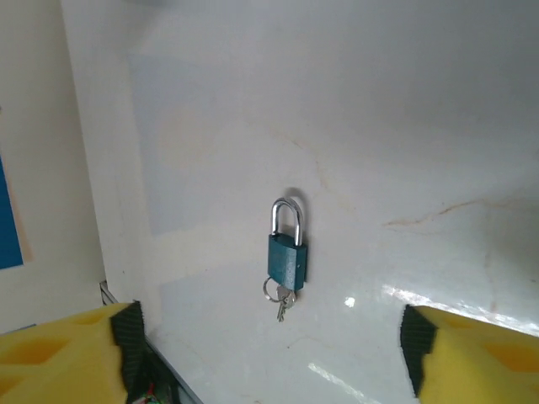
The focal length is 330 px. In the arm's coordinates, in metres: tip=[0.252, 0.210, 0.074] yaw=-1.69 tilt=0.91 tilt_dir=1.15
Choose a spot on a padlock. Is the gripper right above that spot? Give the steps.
Padlock: at (287, 252)
Where the gripper would land: (395, 263)
Offset right in the image ≈ -0.054 m
Offset up in the image ≈ -0.010 m (as if seen from straight overhead; perspective puts the point's pixel above the landing spot)
Image right, in the arm's axes = (cos(yaw), sin(yaw)) = (cos(-1.69), sin(-1.69)) = (-0.119, -0.993)
Image up, in the arm's axes = (-sin(yaw), cos(yaw)) = (0.993, -0.119)
Move = offset right × image right + offset up × image up = -0.054 × (-0.119, -0.993) + (-0.010) × (0.993, -0.119) = (-0.004, 0.055) m
Goal = tip + move = (0.252, 0.210) + (-0.004, 0.055) = (0.248, 0.265) m
Length of the move = √((-0.004)² + 0.055²) = 0.055 m
Lined up (within 0.02 m)? 0.055 ≥ 0.02, so no
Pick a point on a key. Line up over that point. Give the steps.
Key: at (282, 302)
Where the gripper would land: (395, 263)
Offset right in the image ≈ -0.063 m
Offset up in the image ≈ -0.044 m
Image right, in the arm's axes = (cos(yaw), sin(yaw)) = (cos(-1.69), sin(-1.69)) = (-0.119, -0.993)
Image up, in the arm's axes = (-sin(yaw), cos(yaw)) = (0.993, -0.119)
Move = offset right × image right + offset up × image up = -0.063 × (-0.119, -0.993) + (-0.044) × (0.993, -0.119) = (-0.036, 0.068) m
Goal = tip + move = (0.252, 0.210) + (-0.036, 0.068) = (0.216, 0.278) m
Length of the move = √((-0.036)² + 0.068²) = 0.077 m
Lined up before moving (within 0.02 m)? 0.077 ≥ 0.02, so no
